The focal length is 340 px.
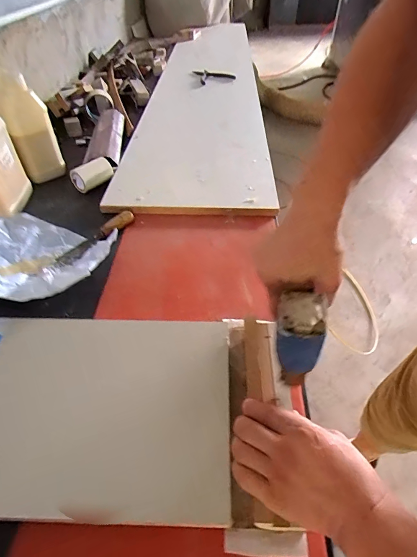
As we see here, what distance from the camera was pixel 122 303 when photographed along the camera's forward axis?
1.679ft

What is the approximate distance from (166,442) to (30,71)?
116.9 centimetres

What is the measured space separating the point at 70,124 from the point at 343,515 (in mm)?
1094

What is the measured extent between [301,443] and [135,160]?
0.805 m

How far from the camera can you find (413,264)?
1747 mm

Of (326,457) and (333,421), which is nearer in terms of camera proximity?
(326,457)

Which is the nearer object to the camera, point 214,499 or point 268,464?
point 268,464

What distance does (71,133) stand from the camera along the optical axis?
3.299ft

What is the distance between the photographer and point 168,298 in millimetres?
539

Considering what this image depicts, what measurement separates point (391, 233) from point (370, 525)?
196.6cm

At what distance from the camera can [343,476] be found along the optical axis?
0.287 meters

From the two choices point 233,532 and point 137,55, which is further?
point 137,55

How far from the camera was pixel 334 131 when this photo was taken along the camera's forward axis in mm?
321

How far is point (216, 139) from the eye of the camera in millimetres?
1114

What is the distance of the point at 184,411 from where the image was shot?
41.4 cm

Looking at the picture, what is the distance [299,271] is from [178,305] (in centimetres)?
23.8

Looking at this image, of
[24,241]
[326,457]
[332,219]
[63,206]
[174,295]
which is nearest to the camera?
[326,457]

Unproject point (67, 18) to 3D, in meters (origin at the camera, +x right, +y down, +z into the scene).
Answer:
(-0.514, -0.943, 1.222)

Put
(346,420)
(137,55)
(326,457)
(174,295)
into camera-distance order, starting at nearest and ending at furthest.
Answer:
1. (326,457)
2. (174,295)
3. (346,420)
4. (137,55)

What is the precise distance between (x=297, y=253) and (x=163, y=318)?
0.240m

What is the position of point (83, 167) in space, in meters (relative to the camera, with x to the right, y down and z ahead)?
(-0.286, -0.253, 0.766)

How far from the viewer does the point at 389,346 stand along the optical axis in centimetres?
137.1

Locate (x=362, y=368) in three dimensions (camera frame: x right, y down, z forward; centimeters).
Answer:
(59.9, 34.7, 130.6)
